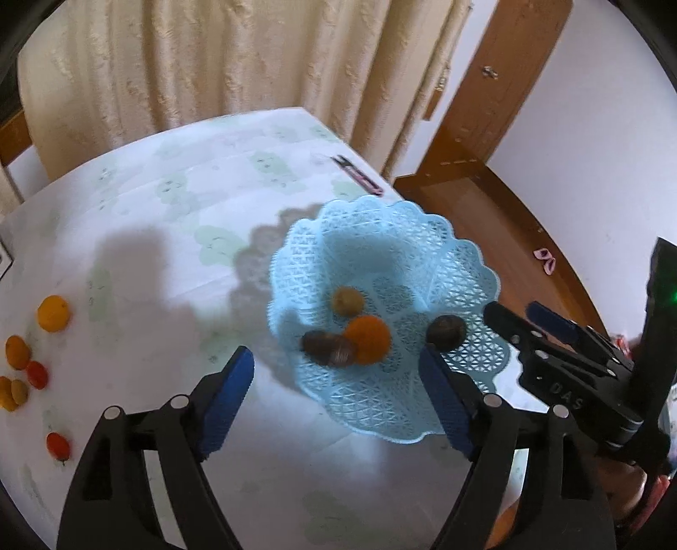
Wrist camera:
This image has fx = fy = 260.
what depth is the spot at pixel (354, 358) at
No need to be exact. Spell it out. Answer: seven inches
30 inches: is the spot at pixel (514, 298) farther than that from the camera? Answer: yes
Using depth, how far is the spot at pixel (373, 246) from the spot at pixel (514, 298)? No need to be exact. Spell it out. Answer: sixty inches
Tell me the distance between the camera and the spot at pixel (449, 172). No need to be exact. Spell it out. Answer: sixty-seven inches
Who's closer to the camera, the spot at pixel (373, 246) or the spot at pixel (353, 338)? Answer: the spot at pixel (353, 338)
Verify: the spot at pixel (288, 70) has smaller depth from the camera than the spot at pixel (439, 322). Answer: no
